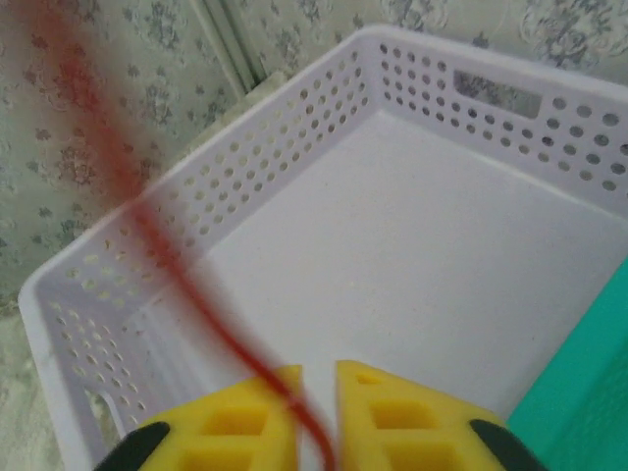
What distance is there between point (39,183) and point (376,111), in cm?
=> 36.1 centimetres
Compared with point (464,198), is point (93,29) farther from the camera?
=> yes
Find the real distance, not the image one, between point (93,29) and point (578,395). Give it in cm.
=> 47.5 centimetres
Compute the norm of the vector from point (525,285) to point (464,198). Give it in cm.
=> 8.0 centimetres
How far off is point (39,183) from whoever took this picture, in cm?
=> 40.5 centimetres
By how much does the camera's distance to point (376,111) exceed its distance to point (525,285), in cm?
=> 13.2 centimetres
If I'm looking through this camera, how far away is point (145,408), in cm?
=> 24.6 centimetres
